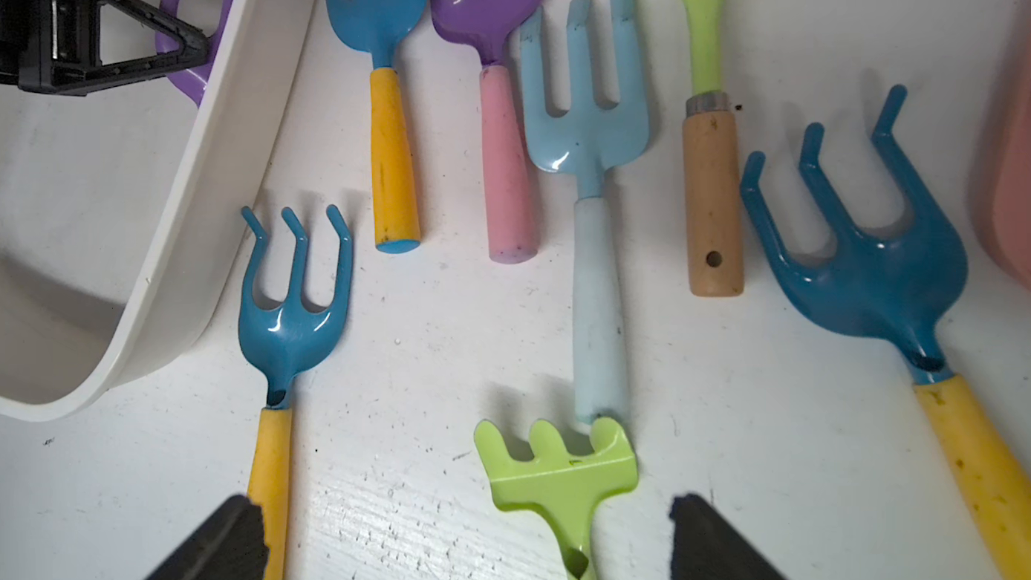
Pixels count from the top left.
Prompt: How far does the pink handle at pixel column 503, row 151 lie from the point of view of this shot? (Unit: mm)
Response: approximately 268 millimeters

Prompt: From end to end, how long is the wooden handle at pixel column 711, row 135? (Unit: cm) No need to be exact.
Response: approximately 8 centimeters

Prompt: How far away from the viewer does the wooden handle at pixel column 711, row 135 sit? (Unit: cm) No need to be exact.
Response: approximately 23 centimeters

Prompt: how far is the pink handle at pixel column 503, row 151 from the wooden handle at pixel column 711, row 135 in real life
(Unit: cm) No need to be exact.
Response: approximately 10 centimeters

